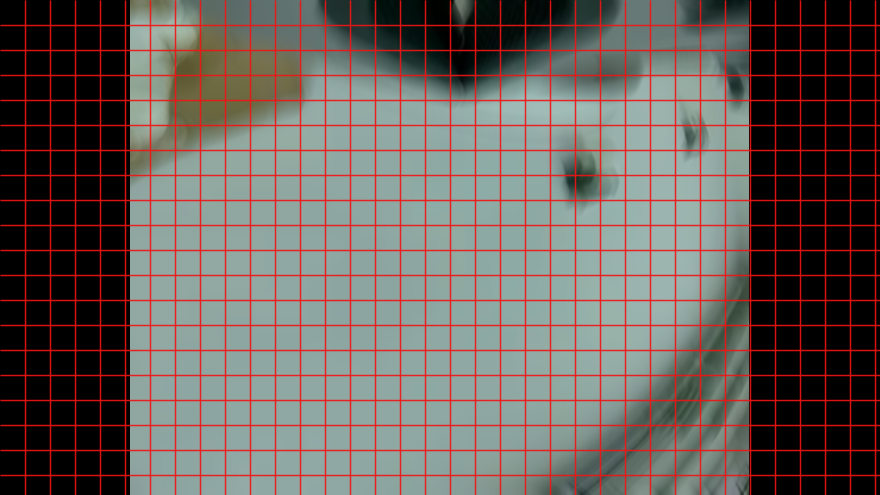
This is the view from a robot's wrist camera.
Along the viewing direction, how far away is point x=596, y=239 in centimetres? ~80.6 cm.
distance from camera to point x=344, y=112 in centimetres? ~55.2 cm.
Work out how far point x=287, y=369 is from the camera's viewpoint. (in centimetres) ~58.6 cm.
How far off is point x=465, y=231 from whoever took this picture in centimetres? ~67.1 cm.
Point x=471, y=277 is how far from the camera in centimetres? ~69.1 cm.
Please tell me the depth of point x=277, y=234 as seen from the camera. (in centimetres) ~54.9 cm.
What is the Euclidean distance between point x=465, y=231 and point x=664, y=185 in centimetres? ~107.8 cm.
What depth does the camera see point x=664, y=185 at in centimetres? ~90.9 cm.
